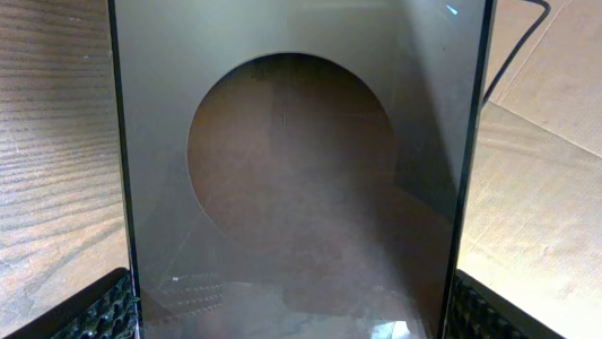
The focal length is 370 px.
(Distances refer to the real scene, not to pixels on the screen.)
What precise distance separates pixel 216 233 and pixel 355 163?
3.7cm

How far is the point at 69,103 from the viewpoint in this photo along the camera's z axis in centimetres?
15.7

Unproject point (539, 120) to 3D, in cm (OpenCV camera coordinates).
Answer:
(48.8, -10.1, 76.0)

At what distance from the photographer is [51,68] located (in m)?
0.141

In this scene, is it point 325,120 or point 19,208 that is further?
point 19,208

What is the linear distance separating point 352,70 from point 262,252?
0.158ft

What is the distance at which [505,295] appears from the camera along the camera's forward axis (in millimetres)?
849

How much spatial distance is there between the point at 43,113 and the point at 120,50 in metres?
0.102

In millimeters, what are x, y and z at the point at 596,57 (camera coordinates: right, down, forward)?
(555, -211, 693)

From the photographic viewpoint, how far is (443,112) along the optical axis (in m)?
0.083

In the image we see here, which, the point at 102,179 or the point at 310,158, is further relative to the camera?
the point at 102,179

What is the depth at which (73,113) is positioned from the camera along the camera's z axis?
0.162 m

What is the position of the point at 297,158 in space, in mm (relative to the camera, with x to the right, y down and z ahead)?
(-1, -2, 84)

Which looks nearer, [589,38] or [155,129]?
[155,129]

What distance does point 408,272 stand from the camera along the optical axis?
0.302ft

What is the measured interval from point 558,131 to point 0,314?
0.891m

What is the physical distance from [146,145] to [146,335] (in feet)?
0.168

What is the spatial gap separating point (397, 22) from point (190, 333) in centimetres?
9.2

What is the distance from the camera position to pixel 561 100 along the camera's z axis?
73.4cm

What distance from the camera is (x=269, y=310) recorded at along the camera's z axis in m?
0.096

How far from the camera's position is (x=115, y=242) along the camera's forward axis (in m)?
0.247

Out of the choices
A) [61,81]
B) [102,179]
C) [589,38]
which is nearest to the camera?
[61,81]

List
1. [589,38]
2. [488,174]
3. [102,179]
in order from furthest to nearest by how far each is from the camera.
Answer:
1. [488,174]
2. [589,38]
3. [102,179]
